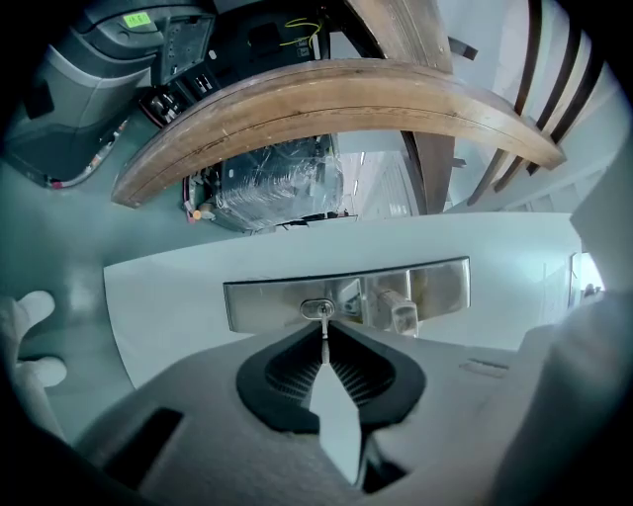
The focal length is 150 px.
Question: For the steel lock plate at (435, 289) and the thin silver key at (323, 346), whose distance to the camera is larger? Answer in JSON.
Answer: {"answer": "steel lock plate"}

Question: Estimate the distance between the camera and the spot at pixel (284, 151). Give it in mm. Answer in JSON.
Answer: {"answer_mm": 801}

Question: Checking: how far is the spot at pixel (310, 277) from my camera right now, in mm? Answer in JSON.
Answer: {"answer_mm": 159}

